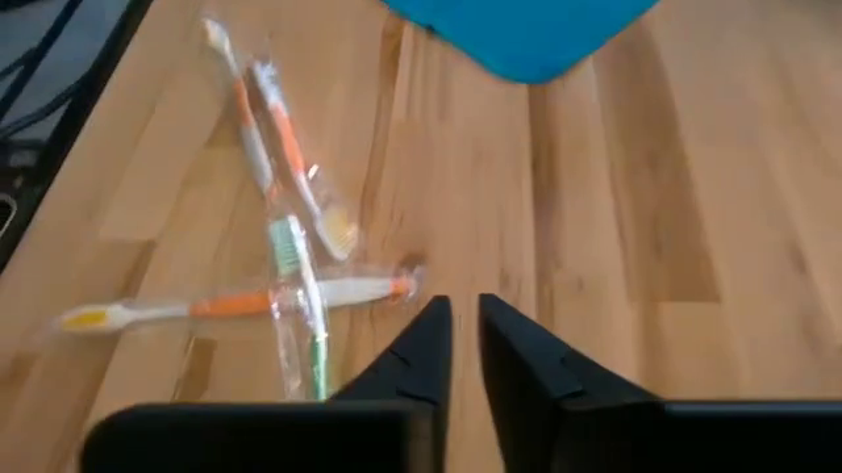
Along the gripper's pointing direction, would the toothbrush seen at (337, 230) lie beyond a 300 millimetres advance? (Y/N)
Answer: N
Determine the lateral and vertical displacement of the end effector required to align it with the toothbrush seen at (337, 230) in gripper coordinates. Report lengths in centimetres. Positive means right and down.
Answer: -6.3, 2.5
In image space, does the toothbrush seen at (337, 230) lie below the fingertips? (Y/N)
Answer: N
